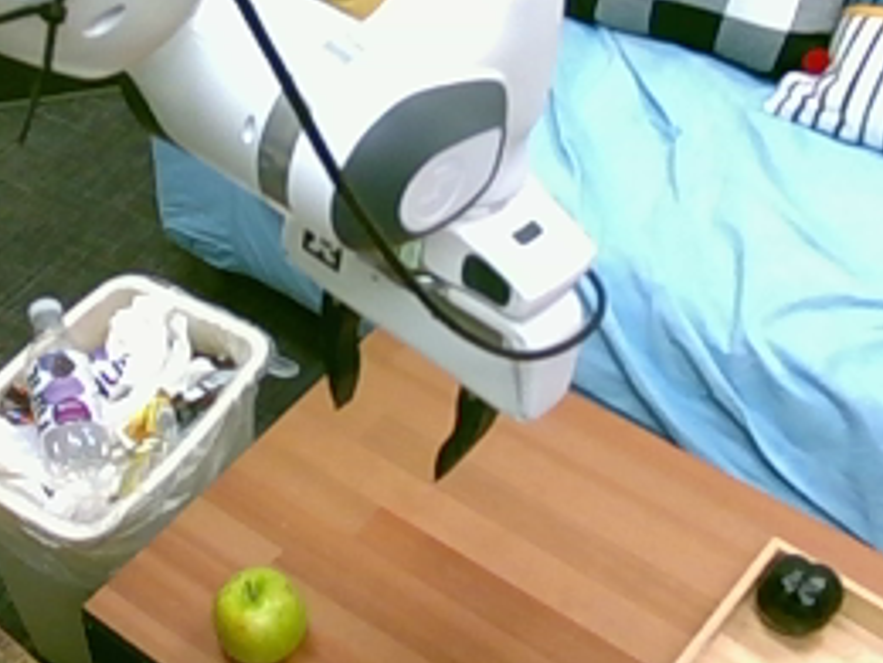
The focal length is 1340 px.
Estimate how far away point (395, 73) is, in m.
0.628
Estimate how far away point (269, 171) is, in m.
0.648
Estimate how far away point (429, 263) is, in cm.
74.2
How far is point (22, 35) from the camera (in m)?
0.446
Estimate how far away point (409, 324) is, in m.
0.811
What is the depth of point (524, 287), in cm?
72.3
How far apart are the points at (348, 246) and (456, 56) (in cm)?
10.4
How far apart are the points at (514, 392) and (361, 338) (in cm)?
14.8
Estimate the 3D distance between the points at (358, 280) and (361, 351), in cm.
7.6
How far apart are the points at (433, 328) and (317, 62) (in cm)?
21.1
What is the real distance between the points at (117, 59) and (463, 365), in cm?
37.9
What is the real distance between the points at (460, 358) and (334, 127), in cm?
21.4
